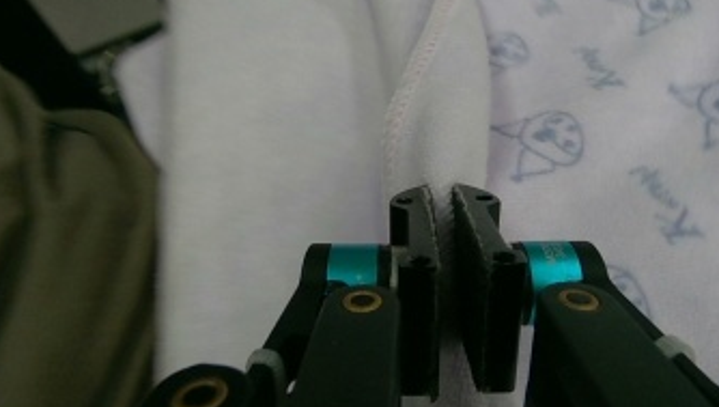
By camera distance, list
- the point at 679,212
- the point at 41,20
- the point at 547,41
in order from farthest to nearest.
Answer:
the point at 41,20 > the point at 547,41 > the point at 679,212

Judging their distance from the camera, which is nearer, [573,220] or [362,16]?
[573,220]

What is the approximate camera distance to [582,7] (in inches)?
7.50

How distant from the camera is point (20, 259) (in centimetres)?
24.3

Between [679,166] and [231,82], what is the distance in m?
0.185

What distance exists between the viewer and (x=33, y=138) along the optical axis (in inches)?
11.47

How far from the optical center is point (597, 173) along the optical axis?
0.158 meters

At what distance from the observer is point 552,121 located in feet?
0.559

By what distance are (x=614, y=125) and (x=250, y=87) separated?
15.1cm

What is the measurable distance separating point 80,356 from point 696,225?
0.272 meters

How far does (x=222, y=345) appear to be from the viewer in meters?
0.156

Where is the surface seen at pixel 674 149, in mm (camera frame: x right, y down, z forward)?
(111, -19, 156)

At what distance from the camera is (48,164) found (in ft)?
0.930

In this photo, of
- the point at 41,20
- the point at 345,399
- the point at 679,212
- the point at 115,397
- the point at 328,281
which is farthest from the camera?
the point at 41,20

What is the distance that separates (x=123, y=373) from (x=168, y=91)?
0.147m

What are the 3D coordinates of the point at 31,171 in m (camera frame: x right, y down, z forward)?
(-0.182, -0.018, 0.272)

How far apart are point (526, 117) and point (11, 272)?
25.1 cm

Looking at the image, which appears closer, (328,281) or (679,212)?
(328,281)

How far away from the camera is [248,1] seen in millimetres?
246

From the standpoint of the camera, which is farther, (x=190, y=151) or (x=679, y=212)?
(x=190, y=151)

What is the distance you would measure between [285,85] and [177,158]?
0.056 meters

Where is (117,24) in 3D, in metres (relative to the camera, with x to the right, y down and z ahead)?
(-0.691, -0.512, 1.389)

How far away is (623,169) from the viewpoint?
0.516 ft
